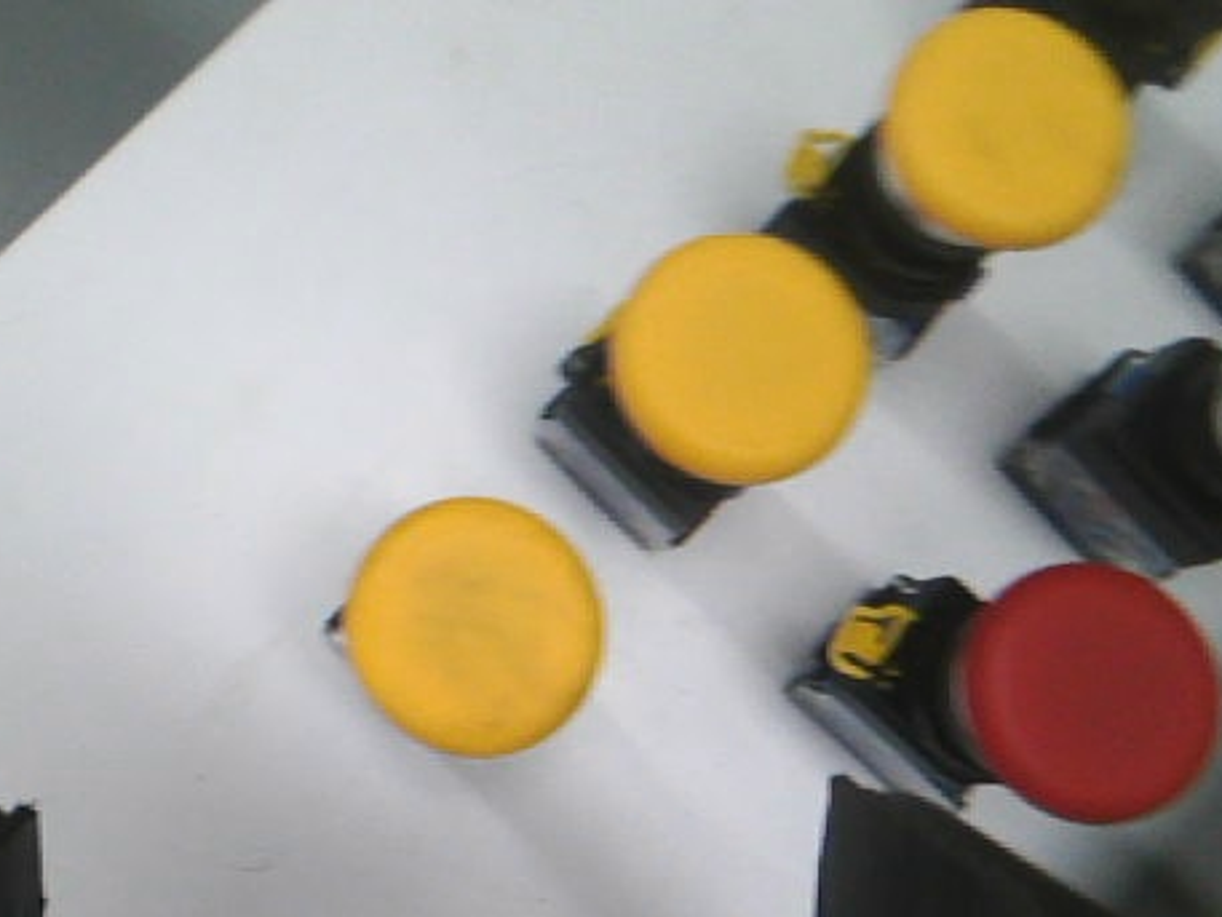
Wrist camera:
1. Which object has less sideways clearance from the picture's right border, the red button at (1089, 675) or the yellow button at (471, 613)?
the red button
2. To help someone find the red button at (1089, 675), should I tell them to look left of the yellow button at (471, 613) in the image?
no
